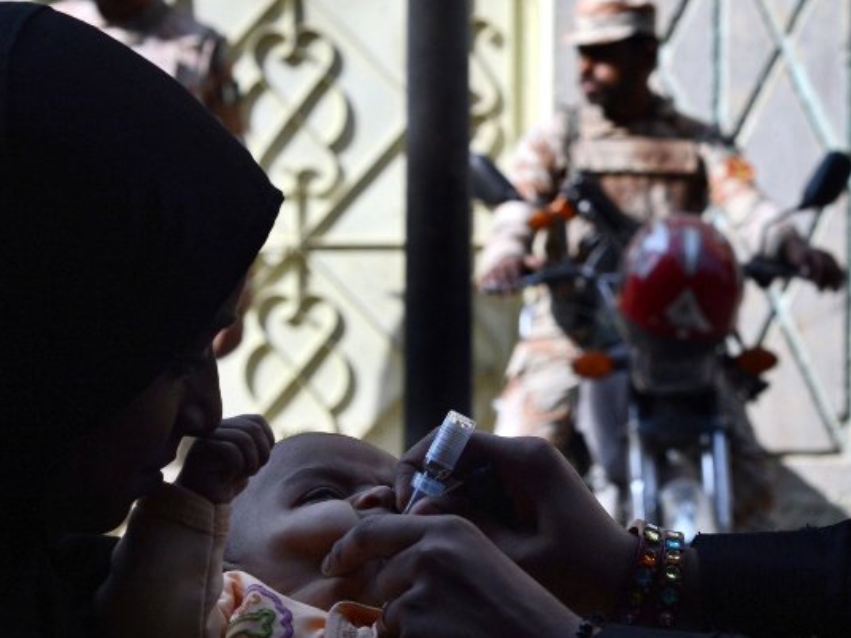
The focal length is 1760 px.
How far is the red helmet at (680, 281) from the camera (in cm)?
425.4
